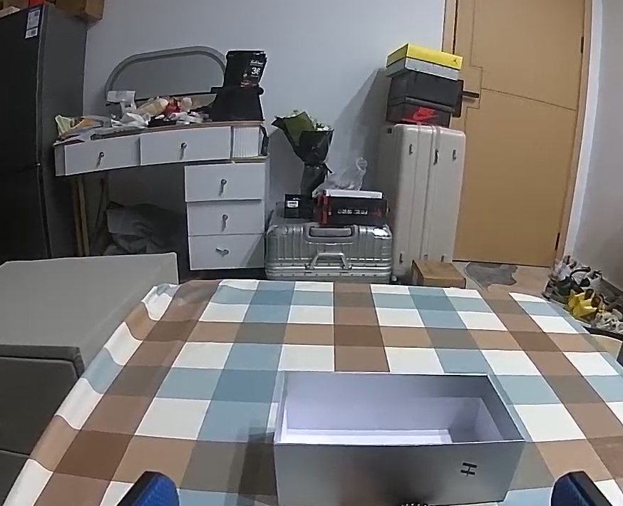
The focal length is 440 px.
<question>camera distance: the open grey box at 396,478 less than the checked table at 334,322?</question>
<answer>Yes</answer>
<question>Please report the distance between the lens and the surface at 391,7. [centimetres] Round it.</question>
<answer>I'd estimate 202 centimetres.</answer>
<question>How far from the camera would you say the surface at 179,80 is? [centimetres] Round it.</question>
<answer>It's about 202 centimetres away.</answer>
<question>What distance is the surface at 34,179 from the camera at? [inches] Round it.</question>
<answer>Roughly 66 inches.</answer>
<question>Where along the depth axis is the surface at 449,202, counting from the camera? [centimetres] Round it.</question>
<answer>181 centimetres, roughly.</answer>
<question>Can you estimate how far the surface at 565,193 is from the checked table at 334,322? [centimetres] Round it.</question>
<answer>Somewhere around 232 centimetres.</answer>
